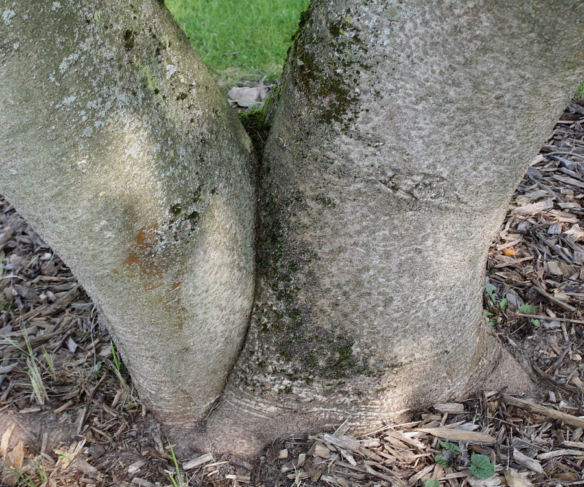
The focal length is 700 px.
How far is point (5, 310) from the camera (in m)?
0.92
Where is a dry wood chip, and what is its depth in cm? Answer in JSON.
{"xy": [459, 435], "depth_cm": 76.5}
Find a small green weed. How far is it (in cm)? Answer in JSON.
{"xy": [503, 306], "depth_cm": 88.8}
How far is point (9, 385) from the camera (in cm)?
82.6
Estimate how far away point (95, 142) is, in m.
0.57
